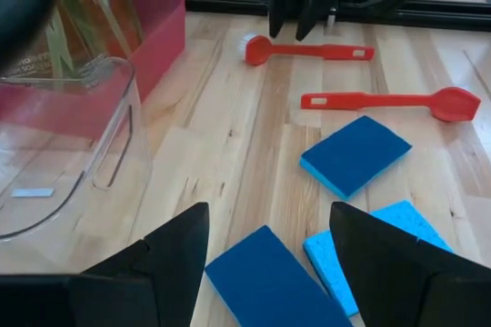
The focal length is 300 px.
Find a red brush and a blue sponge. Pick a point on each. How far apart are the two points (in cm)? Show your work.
Red brush: pixel (454, 104), depth ~ 33.2 cm
Blue sponge: pixel (350, 157), depth ~ 29.6 cm
Offset in the image plane ~ 14.5 cm
Depth offset = 33.2 - 29.6 = 3.6 cm
Distance = sqrt(offset in the image plane**2 + depth offset**2) = sqrt(14.5**2 + 3.6**2) = 14.9 cm
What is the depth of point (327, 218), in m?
0.265
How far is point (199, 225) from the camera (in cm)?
9.0
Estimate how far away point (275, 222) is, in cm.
26.3
